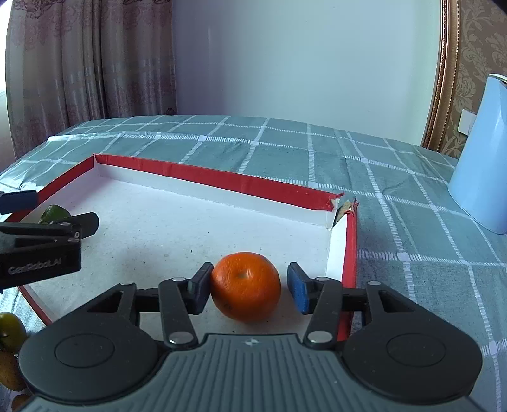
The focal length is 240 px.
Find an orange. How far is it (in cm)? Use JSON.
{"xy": [246, 285], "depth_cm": 11.5}
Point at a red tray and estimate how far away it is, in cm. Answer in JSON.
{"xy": [222, 182], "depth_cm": 23.1}
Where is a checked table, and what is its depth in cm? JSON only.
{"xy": [412, 222], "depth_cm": 22.7}
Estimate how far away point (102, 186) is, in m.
0.265
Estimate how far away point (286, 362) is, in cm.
4.8
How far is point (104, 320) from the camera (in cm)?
5.6
